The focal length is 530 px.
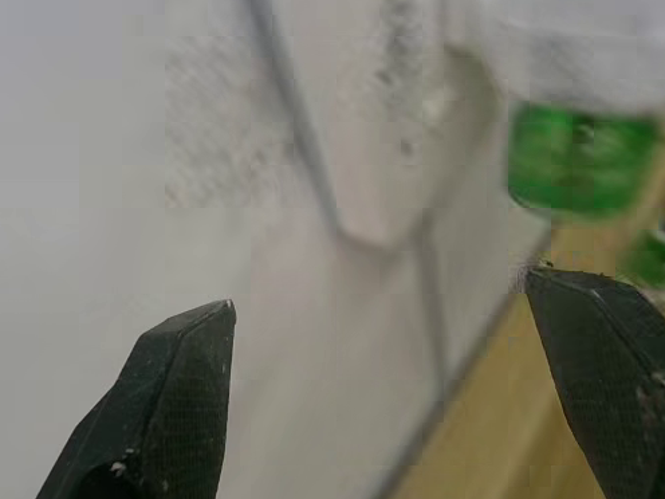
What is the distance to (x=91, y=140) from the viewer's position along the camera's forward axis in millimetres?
120

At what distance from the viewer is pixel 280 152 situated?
0.542ft

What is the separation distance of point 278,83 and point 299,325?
0.09 meters

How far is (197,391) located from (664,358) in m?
0.06

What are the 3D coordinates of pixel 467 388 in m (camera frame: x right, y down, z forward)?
(0.089, 0.091, 0.342)

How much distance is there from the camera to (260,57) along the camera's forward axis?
149mm

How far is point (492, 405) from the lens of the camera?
327 millimetres

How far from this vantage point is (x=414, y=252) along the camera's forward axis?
248 millimetres

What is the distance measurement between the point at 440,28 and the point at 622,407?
129 millimetres

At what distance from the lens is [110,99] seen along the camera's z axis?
0.12 meters

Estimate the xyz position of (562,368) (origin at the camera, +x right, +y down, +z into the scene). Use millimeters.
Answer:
(39, 20, 88)

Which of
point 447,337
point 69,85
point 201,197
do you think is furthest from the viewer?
point 447,337

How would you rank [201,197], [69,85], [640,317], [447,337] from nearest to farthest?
[640,317] → [69,85] → [201,197] → [447,337]

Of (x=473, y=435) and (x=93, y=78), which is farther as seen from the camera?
(x=473, y=435)

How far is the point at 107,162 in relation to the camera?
0.408 feet

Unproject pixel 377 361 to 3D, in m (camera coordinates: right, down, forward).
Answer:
(0.021, 0.054, 0.250)

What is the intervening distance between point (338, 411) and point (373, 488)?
0.09m

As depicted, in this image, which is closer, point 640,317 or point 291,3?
point 640,317

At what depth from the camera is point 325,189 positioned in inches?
7.17

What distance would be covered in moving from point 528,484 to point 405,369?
9.9 cm

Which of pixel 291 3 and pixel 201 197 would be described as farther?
pixel 201 197

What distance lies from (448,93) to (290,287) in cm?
8.5

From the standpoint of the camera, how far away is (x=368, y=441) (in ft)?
0.88
